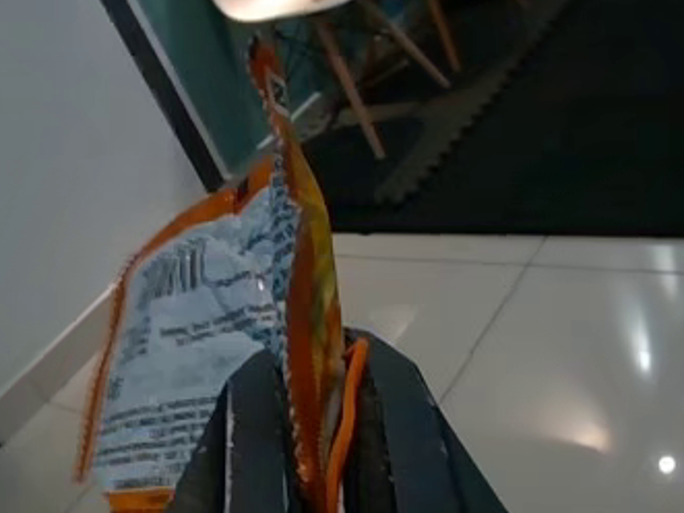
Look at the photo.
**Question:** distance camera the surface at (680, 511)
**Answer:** 95.5 centimeters

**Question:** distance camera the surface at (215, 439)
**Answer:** 8.7 centimeters

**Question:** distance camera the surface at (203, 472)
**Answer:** 8.2 centimeters

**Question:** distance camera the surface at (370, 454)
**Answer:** 8.4 centimeters

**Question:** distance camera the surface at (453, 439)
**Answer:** 8.7 centimeters

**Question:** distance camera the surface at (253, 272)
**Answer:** 13.3 centimeters

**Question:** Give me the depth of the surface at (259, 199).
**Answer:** 14.2 centimeters

